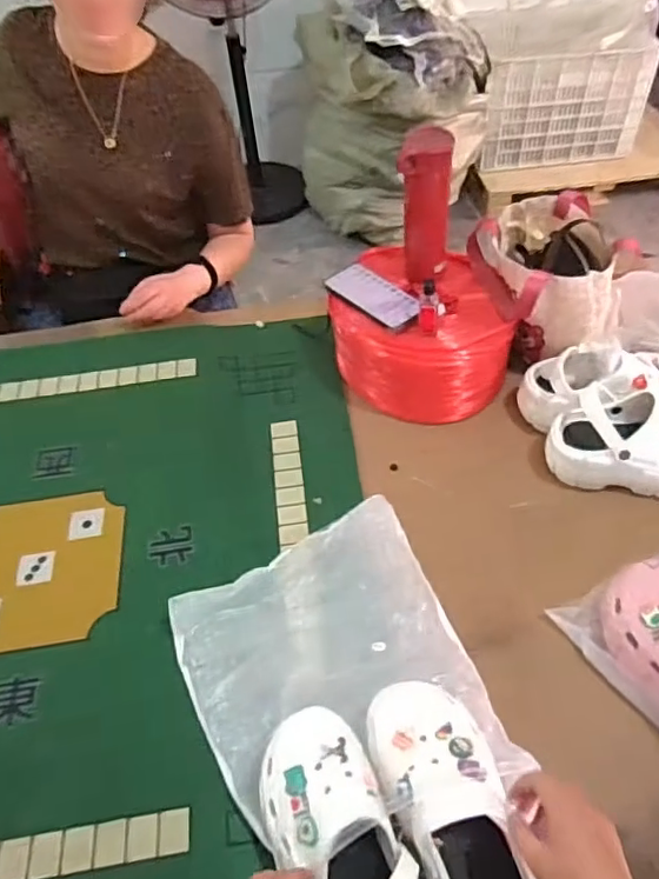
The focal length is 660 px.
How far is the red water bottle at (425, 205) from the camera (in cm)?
95.0
